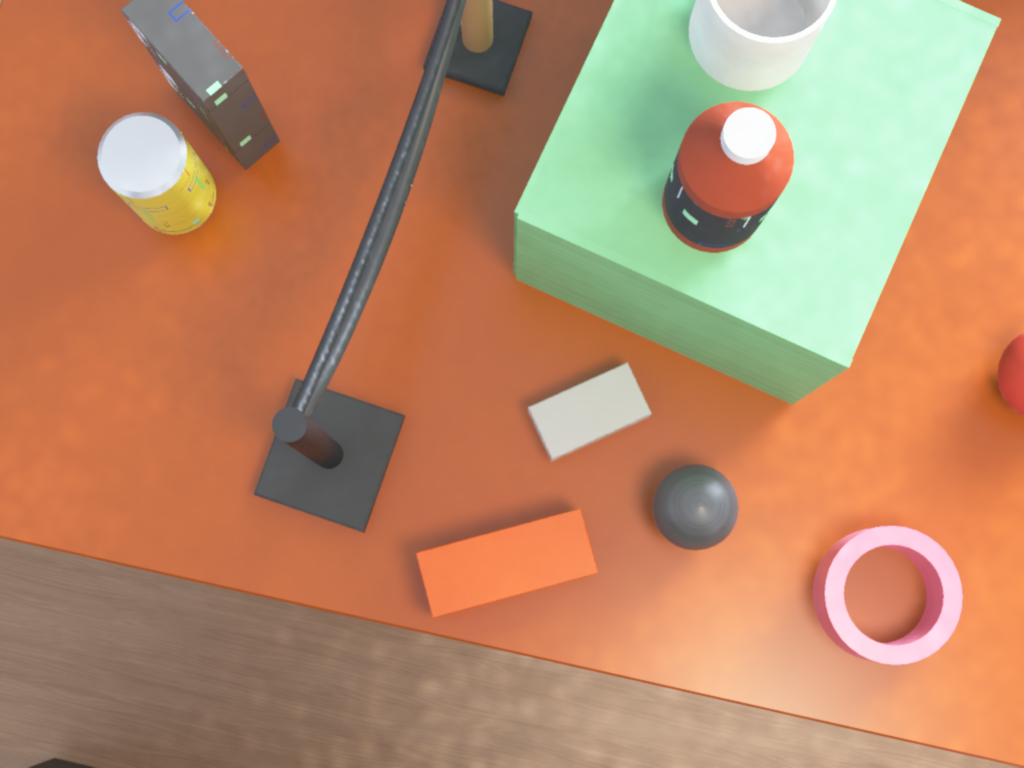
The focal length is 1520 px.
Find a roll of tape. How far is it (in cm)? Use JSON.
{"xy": [935, 582], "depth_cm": 117.0}
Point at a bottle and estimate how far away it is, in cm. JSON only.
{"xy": [727, 176], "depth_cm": 90.1}
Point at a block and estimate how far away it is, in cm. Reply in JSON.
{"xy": [506, 563], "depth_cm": 115.7}
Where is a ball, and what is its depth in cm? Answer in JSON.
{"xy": [695, 507], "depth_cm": 114.3}
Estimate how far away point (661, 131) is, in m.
1.040
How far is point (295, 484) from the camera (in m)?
1.196
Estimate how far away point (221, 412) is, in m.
1.219
